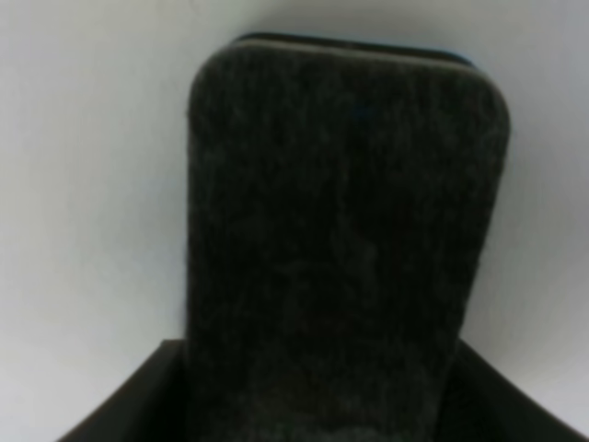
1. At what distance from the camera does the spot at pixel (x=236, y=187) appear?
9 cm
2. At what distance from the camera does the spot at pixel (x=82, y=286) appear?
12 cm
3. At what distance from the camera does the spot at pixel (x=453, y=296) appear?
10 cm
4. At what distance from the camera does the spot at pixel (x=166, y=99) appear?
10 cm
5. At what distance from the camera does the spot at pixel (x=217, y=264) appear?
10 cm
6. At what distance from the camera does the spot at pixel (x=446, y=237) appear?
9 cm
